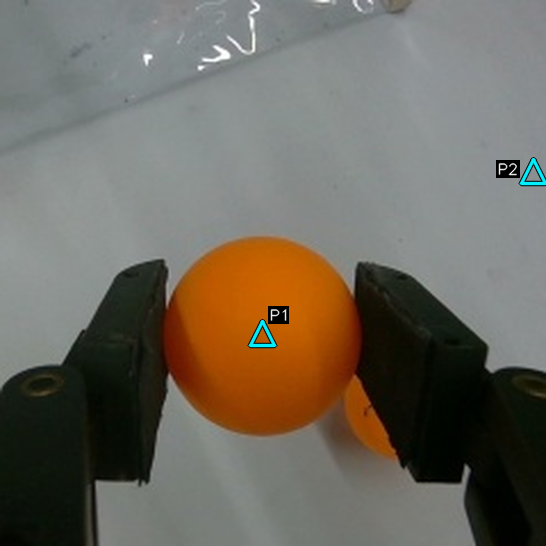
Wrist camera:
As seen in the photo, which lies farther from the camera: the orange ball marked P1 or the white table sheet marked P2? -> The white table sheet
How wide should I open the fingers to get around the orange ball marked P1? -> 3.3 cm
